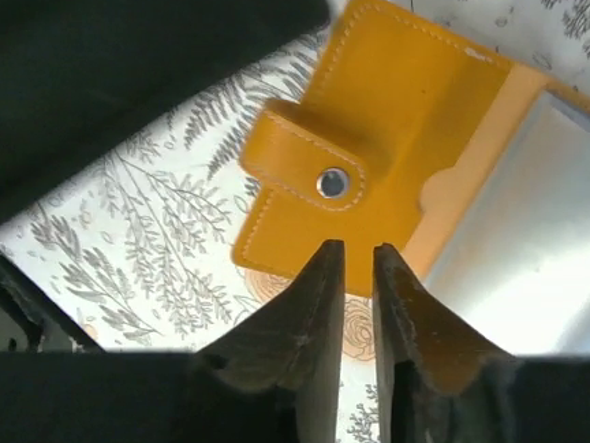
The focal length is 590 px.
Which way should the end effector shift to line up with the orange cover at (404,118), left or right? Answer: Right.
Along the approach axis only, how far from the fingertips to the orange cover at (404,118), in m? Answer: That'd be 0.057 meters.
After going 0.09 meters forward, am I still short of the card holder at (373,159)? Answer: No.
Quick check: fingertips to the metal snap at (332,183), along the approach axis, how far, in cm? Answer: I'd say 3.2 centimeters.
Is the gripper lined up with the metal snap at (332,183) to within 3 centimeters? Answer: Yes.
